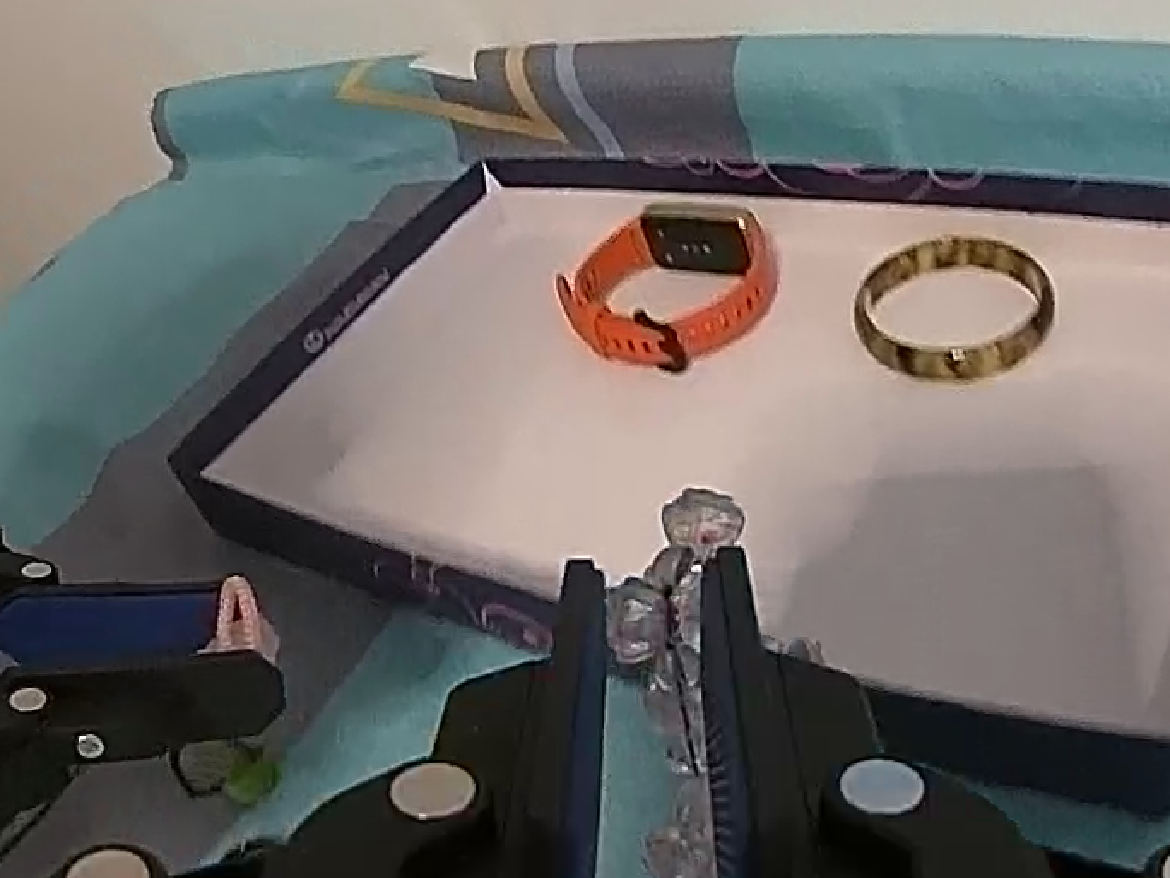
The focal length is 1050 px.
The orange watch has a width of 0.069 m.
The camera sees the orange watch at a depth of 0.358 m.
